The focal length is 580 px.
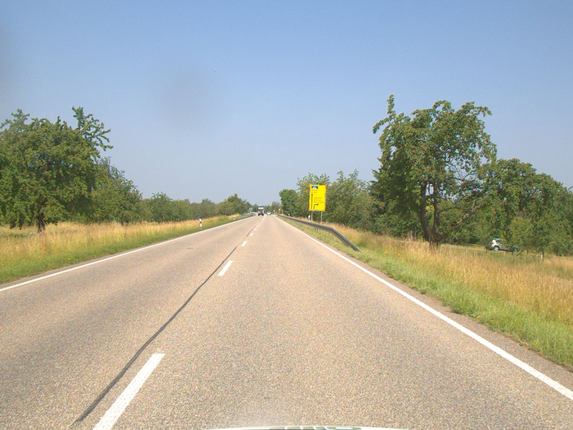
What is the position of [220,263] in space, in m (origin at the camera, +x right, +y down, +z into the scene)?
(-1.95, 1.36, 16.96)

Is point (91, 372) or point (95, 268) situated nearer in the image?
point (91, 372)

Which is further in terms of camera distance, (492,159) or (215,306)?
(492,159)

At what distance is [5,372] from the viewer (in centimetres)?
534

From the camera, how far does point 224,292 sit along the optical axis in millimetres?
10902

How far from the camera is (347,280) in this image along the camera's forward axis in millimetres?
13367

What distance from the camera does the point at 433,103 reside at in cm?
2618

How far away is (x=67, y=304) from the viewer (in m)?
9.28

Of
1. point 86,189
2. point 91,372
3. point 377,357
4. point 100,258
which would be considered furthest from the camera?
point 86,189

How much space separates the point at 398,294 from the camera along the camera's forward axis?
1105 centimetres

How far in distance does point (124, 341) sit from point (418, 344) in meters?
3.46

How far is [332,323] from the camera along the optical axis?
8055 mm

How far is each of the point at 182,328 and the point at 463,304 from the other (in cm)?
449

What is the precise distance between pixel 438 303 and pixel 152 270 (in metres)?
7.69

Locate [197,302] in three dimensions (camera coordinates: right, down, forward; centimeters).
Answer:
(-150, 140, 971)

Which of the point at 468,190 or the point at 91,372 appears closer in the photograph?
the point at 91,372

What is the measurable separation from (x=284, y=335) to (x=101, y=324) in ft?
8.15

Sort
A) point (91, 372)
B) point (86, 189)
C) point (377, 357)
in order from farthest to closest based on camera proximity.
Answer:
point (86, 189) > point (377, 357) > point (91, 372)

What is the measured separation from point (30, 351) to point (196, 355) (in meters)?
1.79

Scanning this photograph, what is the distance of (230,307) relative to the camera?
363 inches

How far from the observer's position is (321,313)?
8847mm

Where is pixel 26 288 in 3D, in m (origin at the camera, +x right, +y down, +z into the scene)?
(-4.96, 1.33, 11.02)

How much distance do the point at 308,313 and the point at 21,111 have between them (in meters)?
51.5
